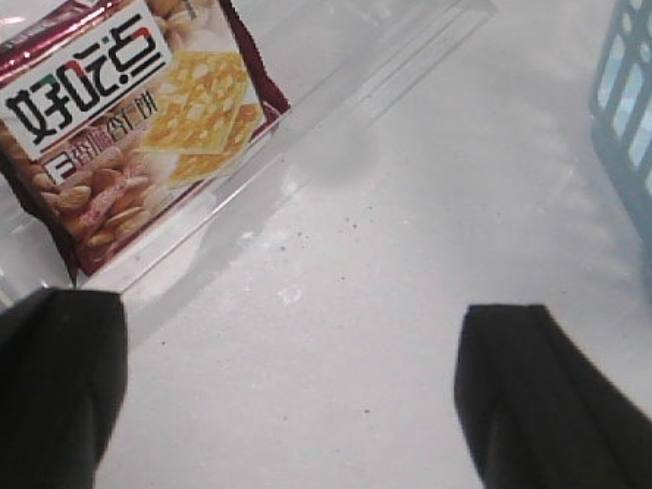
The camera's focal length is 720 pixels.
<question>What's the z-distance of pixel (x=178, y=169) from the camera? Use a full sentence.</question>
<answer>From the lens, pixel (x=178, y=169) is about 14.3 inches away.</answer>
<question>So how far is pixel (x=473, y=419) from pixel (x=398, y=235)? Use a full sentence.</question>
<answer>The Euclidean distance from pixel (x=473, y=419) to pixel (x=398, y=235) measures 11.2 inches.</answer>
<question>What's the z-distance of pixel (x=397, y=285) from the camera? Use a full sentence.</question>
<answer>Pixel (x=397, y=285) appears at a camera distance of 14.7 inches.</answer>
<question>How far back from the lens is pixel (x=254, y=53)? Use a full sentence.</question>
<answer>From where the picture was taken, pixel (x=254, y=53) is about 14.7 inches away.</answer>
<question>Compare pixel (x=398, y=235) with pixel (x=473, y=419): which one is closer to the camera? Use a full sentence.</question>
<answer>Weighing pixel (x=398, y=235) against pixel (x=473, y=419) for camera distance, the nearer is pixel (x=473, y=419).</answer>
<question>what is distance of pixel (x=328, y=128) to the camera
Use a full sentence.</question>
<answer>Pixel (x=328, y=128) lies at roughly 16.6 inches from the camera.</answer>
